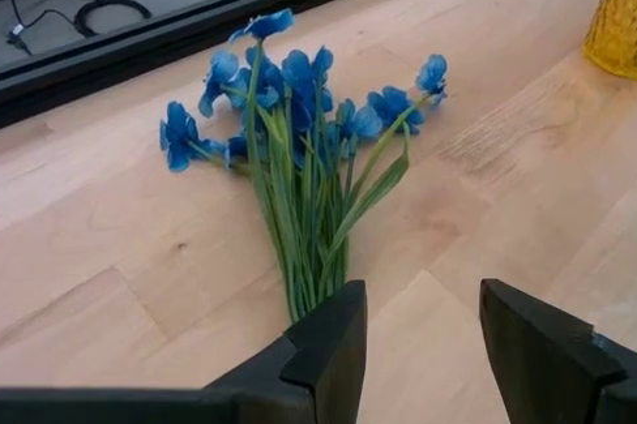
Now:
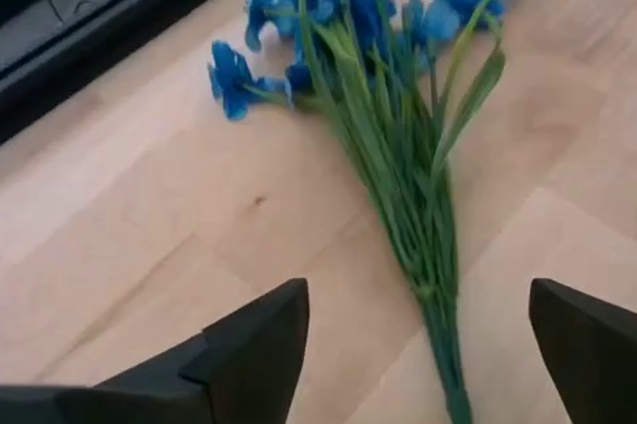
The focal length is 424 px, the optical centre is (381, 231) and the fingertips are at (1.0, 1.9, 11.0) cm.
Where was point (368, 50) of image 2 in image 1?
[301, 135]
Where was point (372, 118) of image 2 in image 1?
[291, 192]
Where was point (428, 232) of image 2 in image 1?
[319, 298]
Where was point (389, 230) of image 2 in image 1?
[288, 291]
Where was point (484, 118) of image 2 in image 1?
[389, 207]
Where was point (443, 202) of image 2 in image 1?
[337, 273]
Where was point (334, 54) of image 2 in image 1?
[269, 134]
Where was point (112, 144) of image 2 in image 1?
[51, 172]
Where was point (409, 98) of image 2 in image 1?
[327, 180]
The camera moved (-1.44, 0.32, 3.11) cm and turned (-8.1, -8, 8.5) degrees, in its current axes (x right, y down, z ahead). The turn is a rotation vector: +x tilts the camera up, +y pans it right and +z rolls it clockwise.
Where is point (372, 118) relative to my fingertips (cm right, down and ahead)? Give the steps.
In image 1: (291, 192)
Lens distortion: small
Without the rotation = (291, 192) rotated by (8.1, 8, -8.5) degrees = (341, 141)
Parallax in x = 341 - 372 = -31 px
Pixels from centre = 341 - 381 = -40 px
Depth = (focal length · move right - pixels from centre · move ahead) / parallax = (424 · (-1.44) - (-40) · 3.11) / (-31) = (-610.56 - (-124.4)) / (-31) = -486.16 / (-31) = 15.7 cm
Right of the camera = (x - centre x) · depth / focal length = (372 - 381) · 15.7 / 424 = -0.3 cm
Down from the camera = (y - centre y) · depth / focal length = (118 - 231) · 15.7 / 424 = -4.2 cm
Offset = (right, down, depth) - fingertips = (-0.3, -4.2, 15.7) - (1.0, 1.9, 11.0) = (-1.3, -6.1, 4.7) cm
Between the fingers? no
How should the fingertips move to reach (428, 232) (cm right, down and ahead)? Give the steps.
In image 1: (319, 298)
Lens distortion: small
Without the rotation = (319, 298) rotated by (8.1, 8, -8.5) degrees = (385, 241)
Parallax in x = 385 - 428 = -43 px
Pixels from centre = 385 - 381 = 4 px
Depth = (focal length · move right - pixels from centre · move ahead) / parallax = (424 · (-1.44) - 4 · 3.11) / (-43) = (-610.56 - 12.44) / (-43) = -623 / (-43) = 14.5 cm
Right of the camera = (x - centre x) · depth / focal length = (428 - 381) · 14.5 / 424 = 1.6 cm
Down from the camera = (y - centre y) · depth / focal length = (232 - 231) · 14.5 / 424 = 0.0 cm
Offset = (right, down, depth) - fingertips = (1.6, 0.0, 14.5) - (1.0, 1.9, 11.0) = (0.6, -1.9, 3.5) cm
Between the fingers? no
